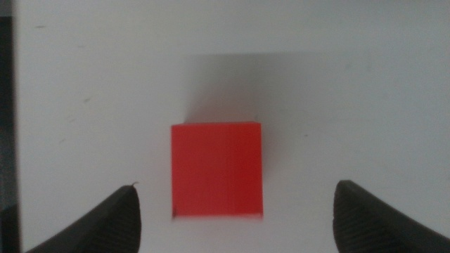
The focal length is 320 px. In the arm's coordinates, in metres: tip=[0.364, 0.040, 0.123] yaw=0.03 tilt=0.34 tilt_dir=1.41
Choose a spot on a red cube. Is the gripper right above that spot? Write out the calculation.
Red cube: at (217, 169)
Where the gripper would land: (225, 178)
Error right in the picture: about -0.004 m
Error up in the picture: about 0.005 m
Picture right, in the arm's axes = (cos(yaw), sin(yaw)) = (cos(0.03), sin(0.03)) = (1.000, 0.030)
Picture up, in the arm's axes = (-sin(yaw), cos(yaw)) = (-0.030, 1.000)
Move = error right * picture right + error up * picture up = -0.004 * (1.000, 0.030) + 0.005 * (-0.030, 1.000) = (-0.004, 0.005) m
New position = tip + move = (0.364, 0.040) + (-0.004, 0.005) = (0.360, 0.045) m
Length of the move = sqrt((-0.004)^2 + 0.005^2) = 0.006 m
Lined up (within 0.02 m)? 0.006 < 0.02, so yes
